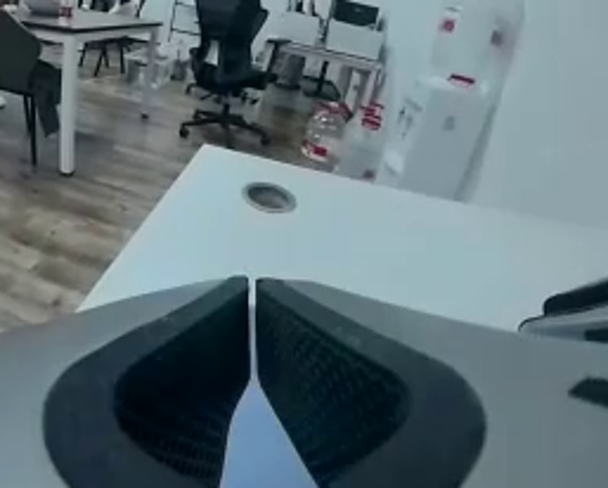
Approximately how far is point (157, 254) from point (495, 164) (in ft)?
4.49

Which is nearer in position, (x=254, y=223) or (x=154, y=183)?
(x=254, y=223)

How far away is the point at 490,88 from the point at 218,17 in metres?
1.59

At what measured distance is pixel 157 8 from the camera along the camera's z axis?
405.6 centimetres

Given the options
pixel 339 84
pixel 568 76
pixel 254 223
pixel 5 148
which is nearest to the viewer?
pixel 254 223

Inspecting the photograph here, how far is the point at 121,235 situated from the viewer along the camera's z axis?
1358 millimetres

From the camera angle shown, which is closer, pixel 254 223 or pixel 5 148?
pixel 254 223

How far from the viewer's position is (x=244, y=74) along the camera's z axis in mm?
2050

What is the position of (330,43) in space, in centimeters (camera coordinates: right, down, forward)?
(25.6, -158.0, 258.9)

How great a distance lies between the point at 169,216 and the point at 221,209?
0.191 feet

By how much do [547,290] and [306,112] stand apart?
3.43 m

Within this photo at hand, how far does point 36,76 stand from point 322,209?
164.6cm

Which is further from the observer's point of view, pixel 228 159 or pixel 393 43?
pixel 393 43

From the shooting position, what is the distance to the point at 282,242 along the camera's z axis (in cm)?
36.4

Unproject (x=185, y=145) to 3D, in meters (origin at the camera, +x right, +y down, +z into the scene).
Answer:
(-0.771, -0.614, 2.199)

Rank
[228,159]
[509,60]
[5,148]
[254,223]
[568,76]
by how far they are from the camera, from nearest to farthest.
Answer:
[254,223]
[228,159]
[568,76]
[509,60]
[5,148]

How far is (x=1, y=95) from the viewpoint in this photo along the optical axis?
192.3cm

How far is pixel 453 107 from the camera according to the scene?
1.30 m

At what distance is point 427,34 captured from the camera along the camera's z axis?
196.5 centimetres

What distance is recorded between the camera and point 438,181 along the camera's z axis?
1497 mm

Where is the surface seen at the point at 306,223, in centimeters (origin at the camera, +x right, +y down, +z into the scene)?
(0.3, -2.2, 40.4)

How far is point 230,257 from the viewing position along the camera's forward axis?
32.6 cm

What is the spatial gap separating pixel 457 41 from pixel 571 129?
1.855 ft
